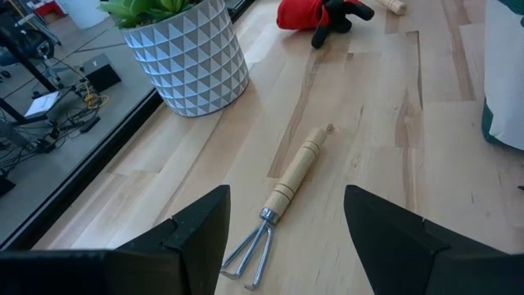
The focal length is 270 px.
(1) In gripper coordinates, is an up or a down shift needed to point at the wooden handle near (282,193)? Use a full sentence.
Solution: In the end effector's frame, the vertical direction toward the wooden handle near (282,193) is down.
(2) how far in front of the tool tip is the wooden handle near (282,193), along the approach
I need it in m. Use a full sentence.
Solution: To be level with the wooden handle near (282,193), the gripper must still advance 0.095 m.
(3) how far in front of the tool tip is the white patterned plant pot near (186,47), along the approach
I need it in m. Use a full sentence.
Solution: To be level with the white patterned plant pot near (186,47), the gripper must still advance 0.220 m.
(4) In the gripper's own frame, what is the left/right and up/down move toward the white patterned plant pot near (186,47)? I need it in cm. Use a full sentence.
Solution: To line the gripper up with the white patterned plant pot near (186,47) in its own frame, it should move 9.8 cm left and 6.1 cm up.
